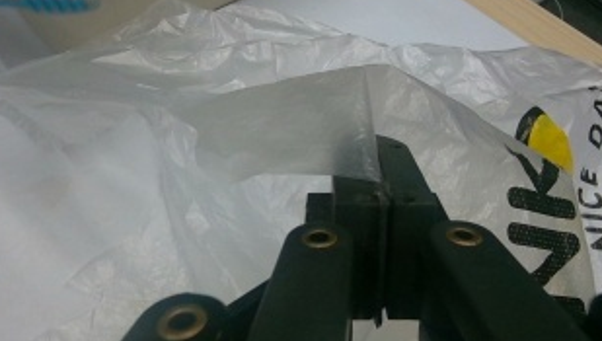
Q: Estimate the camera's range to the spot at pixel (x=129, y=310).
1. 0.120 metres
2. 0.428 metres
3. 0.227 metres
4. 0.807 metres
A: 3. 0.227 metres
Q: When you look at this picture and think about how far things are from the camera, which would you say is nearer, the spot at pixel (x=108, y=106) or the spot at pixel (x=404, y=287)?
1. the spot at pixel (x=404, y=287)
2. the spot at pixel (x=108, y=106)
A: 1. the spot at pixel (x=404, y=287)
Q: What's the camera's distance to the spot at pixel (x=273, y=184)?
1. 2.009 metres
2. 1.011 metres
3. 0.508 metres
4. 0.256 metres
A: 4. 0.256 metres
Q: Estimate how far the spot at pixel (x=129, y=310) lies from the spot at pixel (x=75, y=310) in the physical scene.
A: 0.027 metres.
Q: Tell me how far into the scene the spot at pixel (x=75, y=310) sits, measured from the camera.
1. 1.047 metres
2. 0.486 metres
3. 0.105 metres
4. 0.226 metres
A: 4. 0.226 metres
